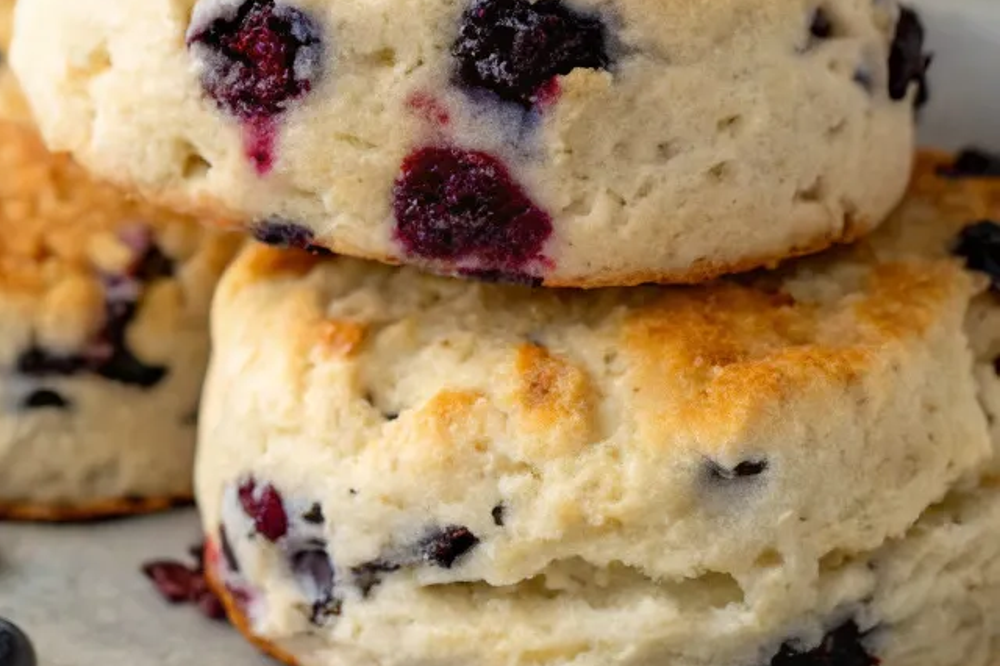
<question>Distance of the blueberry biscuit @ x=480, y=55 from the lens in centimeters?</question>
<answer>35.9 cm</answer>
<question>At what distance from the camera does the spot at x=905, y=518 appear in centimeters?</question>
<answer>35.5 cm</answer>
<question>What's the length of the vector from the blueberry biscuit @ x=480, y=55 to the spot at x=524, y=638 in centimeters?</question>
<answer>4.5 cm</answer>
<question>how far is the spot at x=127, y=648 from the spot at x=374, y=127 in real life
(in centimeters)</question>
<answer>5.1 cm</answer>
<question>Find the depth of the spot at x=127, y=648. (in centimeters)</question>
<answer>37.7 cm</answer>
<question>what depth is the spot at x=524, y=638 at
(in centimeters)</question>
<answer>35.5 cm</answer>
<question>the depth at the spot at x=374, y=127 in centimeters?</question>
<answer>36.0 cm</answer>
